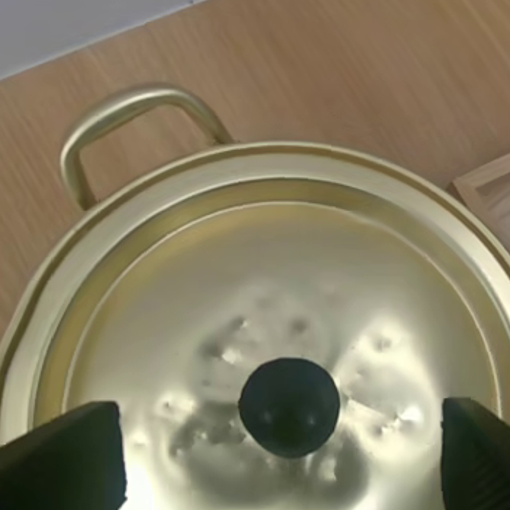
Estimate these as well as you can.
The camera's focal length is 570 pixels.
With the gripper at the image centre, which of its sides is more likely to bump the looped handle, right or left?
A. left B. right
A
If the looped handle gets towed away from the middle of the image, which side goes first, left or right?
A. left B. right
A
